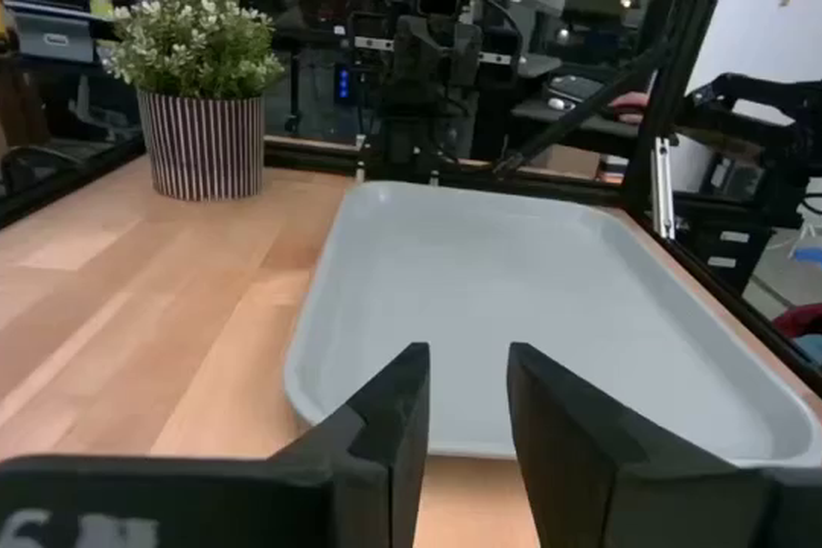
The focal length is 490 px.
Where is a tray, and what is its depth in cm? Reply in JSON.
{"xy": [542, 305], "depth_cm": 45.9}
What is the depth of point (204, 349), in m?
0.340
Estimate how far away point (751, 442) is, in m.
0.324
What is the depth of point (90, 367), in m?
0.308
